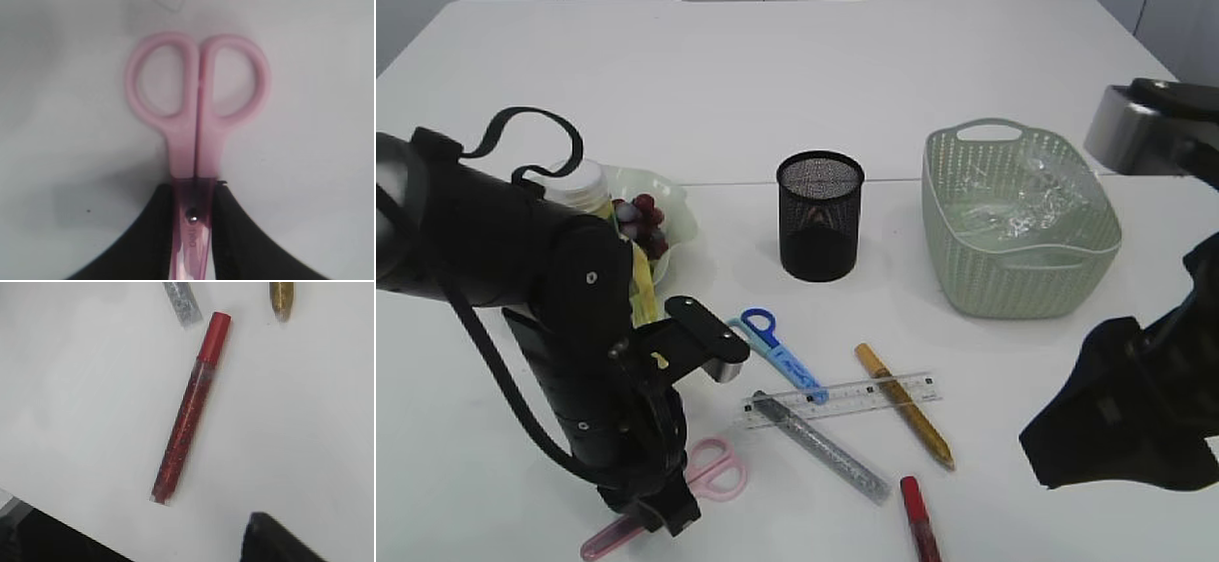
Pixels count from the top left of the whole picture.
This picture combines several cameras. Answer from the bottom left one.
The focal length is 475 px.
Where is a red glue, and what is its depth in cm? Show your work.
Position in the image: (192, 408)
Endpoints: (159, 502), (224, 313)
Size in pixels = √((224 − 159)² + (502 − 313)²) = 200 px
Real size ≈ 12.9 cm
Depth = focal length × real size ÷ size in pixels = 475 × 12.9 ÷ 200 = 30.6 cm
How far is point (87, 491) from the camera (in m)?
0.343
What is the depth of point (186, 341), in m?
0.321
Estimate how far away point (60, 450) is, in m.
0.349
